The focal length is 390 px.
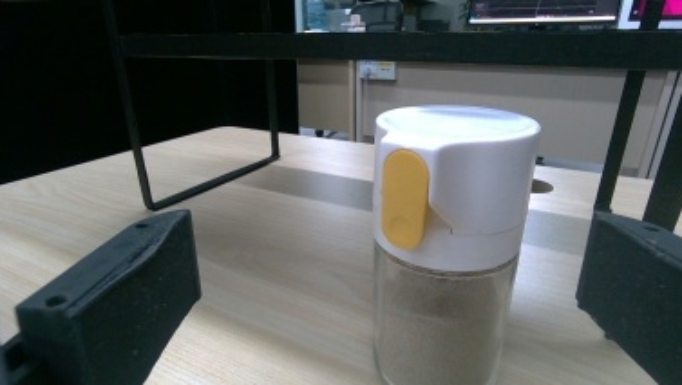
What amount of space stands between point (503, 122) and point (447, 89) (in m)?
1.668

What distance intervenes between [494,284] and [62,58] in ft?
4.436

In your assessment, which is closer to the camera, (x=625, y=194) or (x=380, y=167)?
(x=380, y=167)

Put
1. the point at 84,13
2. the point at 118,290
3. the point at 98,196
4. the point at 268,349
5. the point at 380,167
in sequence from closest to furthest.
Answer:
the point at 118,290, the point at 380,167, the point at 268,349, the point at 98,196, the point at 84,13

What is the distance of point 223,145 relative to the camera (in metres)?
0.711

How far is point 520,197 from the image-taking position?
0.535 ft

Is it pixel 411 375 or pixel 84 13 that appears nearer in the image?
pixel 411 375

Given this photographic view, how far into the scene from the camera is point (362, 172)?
1.797 ft

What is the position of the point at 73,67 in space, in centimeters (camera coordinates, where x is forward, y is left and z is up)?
(115.4, 77.6, 36.2)

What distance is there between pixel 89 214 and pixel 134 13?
1.031 meters

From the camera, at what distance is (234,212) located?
1.412ft

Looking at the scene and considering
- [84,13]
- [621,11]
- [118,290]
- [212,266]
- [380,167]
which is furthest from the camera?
[621,11]

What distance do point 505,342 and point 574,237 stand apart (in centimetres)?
17.2

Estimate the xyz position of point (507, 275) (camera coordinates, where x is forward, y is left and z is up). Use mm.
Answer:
(179, -77, -38)

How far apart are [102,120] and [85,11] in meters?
0.312

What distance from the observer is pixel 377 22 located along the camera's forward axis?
2688 mm

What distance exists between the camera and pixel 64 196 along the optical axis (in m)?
0.485

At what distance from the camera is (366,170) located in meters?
0.554

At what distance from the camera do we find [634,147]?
143.6cm

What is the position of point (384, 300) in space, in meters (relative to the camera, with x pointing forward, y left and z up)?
(0.195, -0.022, -0.054)

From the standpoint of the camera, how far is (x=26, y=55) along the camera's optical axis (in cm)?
106.5

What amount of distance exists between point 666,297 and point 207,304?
269mm

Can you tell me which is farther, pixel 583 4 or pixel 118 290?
pixel 583 4
